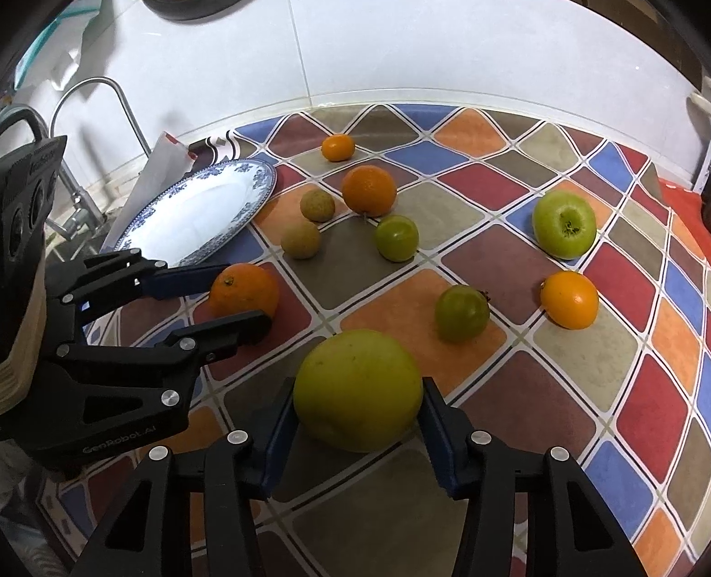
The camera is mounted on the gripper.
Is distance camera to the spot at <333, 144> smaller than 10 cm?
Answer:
no
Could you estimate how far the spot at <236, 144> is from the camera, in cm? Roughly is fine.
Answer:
~34 cm
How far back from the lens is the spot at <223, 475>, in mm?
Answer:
~53 mm
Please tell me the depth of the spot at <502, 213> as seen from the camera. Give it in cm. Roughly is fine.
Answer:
~20 cm
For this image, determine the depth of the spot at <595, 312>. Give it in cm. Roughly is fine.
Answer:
~11 cm
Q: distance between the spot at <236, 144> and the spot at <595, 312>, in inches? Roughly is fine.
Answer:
~17 in
